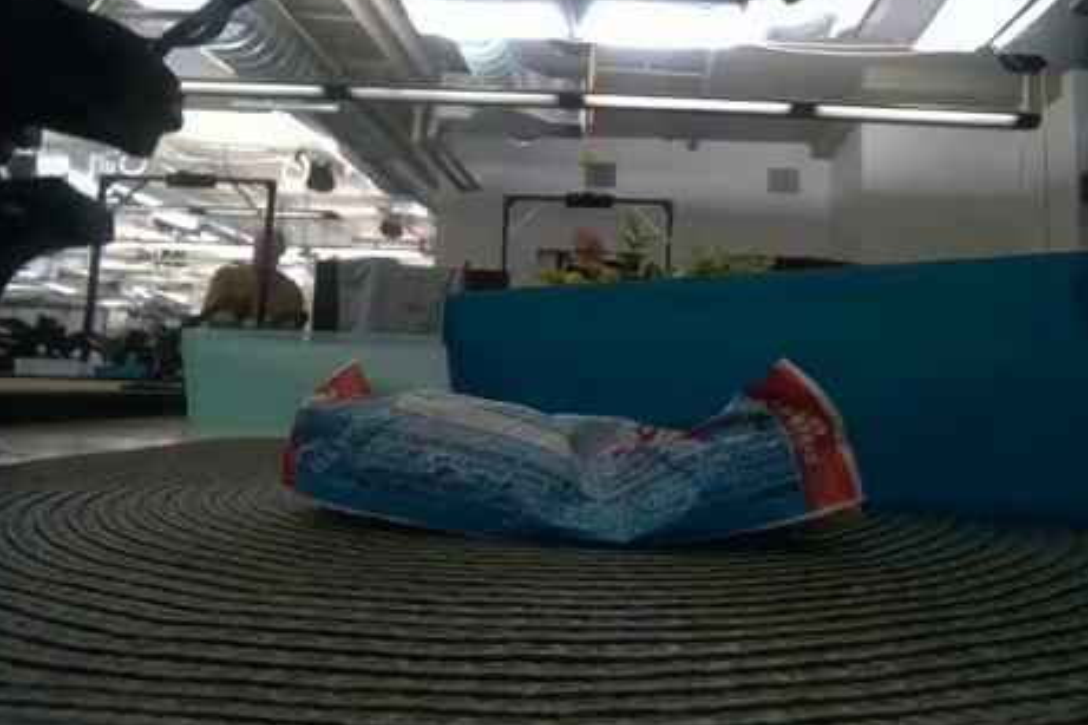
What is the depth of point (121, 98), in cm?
25.9
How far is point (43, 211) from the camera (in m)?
0.33
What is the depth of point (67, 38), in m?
0.25
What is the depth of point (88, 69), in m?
0.25
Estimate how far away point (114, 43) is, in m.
0.25
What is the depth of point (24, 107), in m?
0.27
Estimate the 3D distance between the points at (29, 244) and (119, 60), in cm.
9.1
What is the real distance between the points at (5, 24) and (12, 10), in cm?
0.5
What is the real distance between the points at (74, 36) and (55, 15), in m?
0.009
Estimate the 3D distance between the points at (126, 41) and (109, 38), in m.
0.005
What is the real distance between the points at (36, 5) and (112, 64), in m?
0.03
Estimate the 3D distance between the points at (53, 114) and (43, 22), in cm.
3.7
